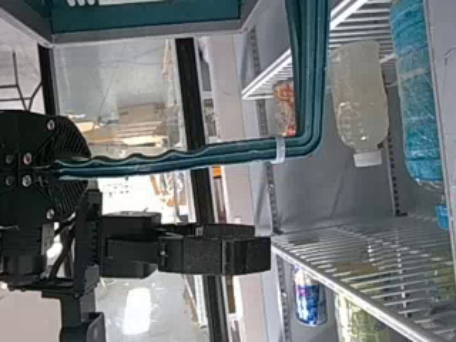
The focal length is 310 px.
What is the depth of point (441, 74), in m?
0.148
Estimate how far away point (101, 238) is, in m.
0.272
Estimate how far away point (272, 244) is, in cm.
54.6
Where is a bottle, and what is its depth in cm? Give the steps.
Pixel: (358, 84)
Edges: (351, 44), (369, 165)
Span in the image = sqrt((369 - 351)^2 + (165 - 44)^2) = 122 px
Physical span: about 14.9 cm
Distance = focal length * physical span / span in the image = 310 * 14.9 / 122 = 37.9 cm
